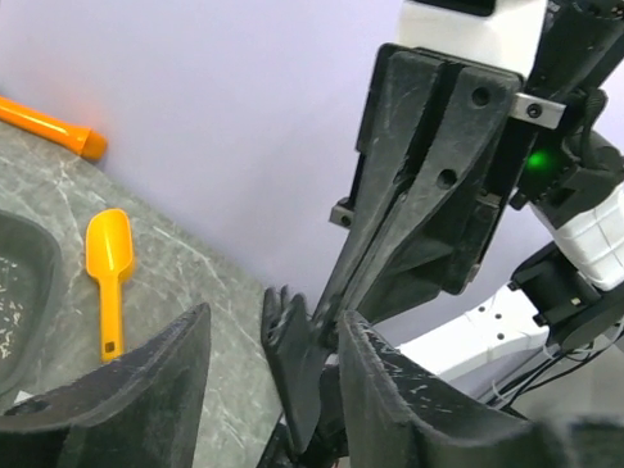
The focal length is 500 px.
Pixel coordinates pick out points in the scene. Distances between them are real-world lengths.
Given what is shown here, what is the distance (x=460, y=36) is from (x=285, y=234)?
63.2cm

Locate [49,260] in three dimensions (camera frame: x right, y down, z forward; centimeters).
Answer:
(-30.2, 3.1, 56.5)

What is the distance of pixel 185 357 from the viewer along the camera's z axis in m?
0.115

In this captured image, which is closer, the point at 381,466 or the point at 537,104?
the point at 381,466

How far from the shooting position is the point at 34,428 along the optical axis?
0.058 m

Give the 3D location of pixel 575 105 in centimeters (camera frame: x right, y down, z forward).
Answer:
(14.7, -7.1, 28.7)

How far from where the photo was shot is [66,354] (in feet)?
1.780

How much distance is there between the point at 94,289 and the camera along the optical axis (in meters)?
0.632

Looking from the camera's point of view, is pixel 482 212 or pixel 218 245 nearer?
pixel 482 212

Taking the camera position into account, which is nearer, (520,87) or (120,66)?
(520,87)

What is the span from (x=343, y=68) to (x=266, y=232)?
287mm

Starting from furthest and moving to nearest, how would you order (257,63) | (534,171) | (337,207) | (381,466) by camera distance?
(257,63) > (534,171) > (337,207) > (381,466)

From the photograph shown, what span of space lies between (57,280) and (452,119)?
0.480 m

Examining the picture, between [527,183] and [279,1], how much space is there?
1.626 ft

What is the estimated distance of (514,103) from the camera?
20.2 centimetres

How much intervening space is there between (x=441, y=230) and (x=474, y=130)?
0.161 feet

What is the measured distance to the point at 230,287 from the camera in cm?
77.5

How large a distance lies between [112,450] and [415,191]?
0.505 ft

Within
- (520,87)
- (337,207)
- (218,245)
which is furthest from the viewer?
(218,245)

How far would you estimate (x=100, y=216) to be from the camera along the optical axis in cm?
68.7

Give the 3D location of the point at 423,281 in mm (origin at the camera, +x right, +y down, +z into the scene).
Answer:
(51, 22, 234)

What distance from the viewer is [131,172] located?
2.803ft

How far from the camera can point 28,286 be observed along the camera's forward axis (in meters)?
0.575
